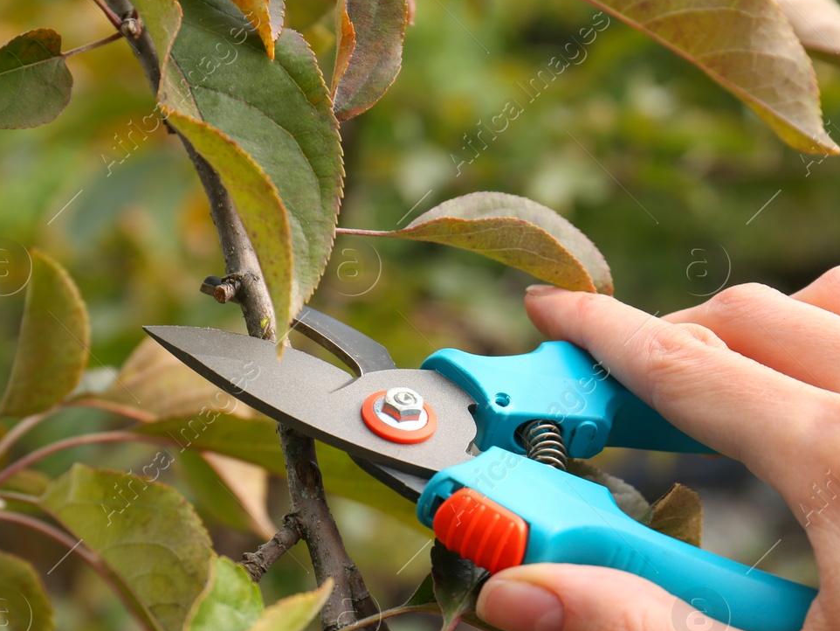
<question>2.1 cm wide hole, the pruning shears at (492, 454) pass or not</question>
<answer>No</answer>
<question>To pick up the red safety lock at (481, 530), how wide is it across, in cm? Tell me briefly.</question>
<answer>Looks like 1.3 cm.</answer>
<question>Give an estimate of the distance between the metal blade at (328, 398) and the red safety lock at (481, 530). Measure in cm. Tell me briefly.</question>
<answer>I'd say 5.3 cm.</answer>
<question>Sanity check: how long is the metal blade at (328, 398) really, in cm? Tell me briefly.</question>
<answer>Roughly 7.9 cm at its longest.</answer>
